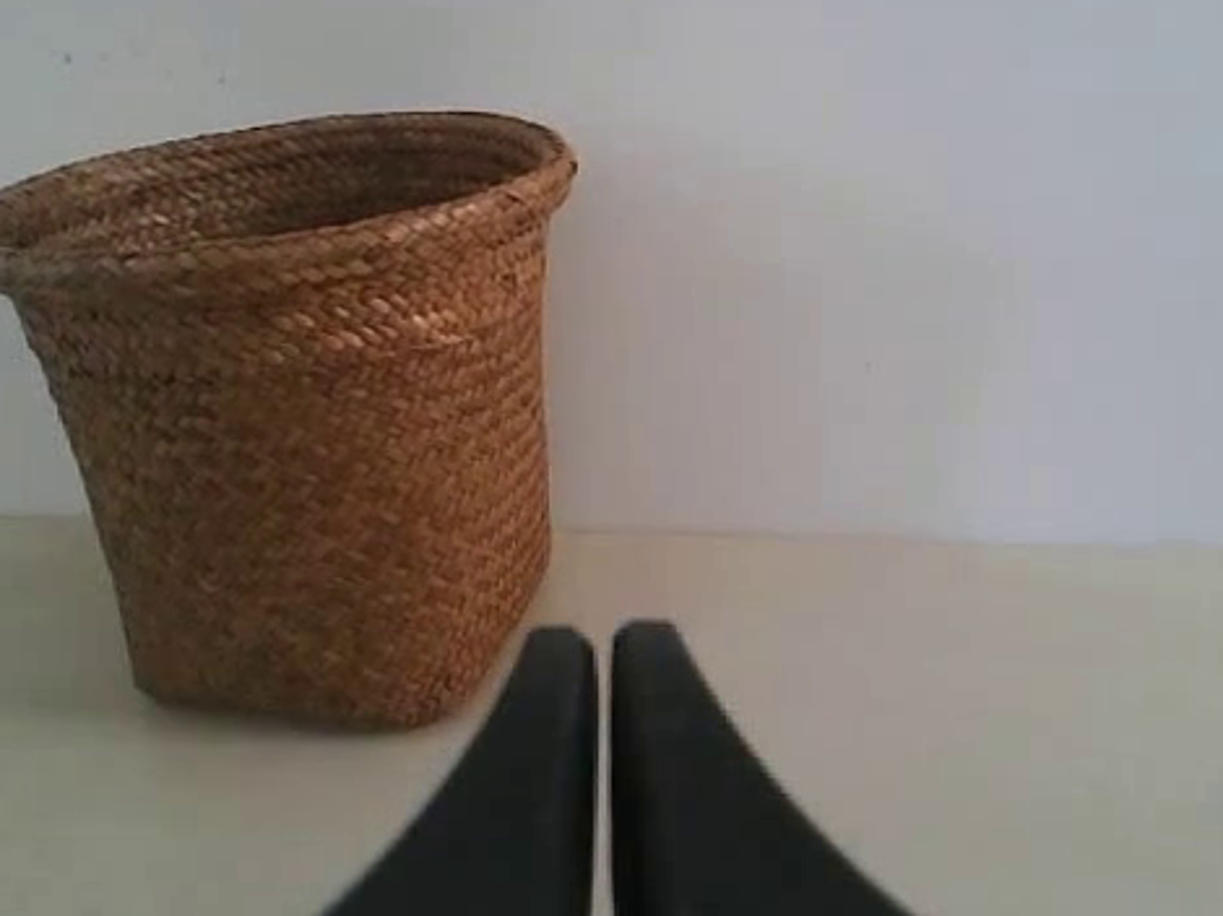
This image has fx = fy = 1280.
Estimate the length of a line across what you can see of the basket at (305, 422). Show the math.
True size ≈ 27.6 cm
Opposite edges: (262, 128), (262, 716)
Size in the image = 716 - 128 = 588 px
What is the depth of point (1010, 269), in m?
0.622
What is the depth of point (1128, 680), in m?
0.569
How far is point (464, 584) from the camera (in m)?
0.547
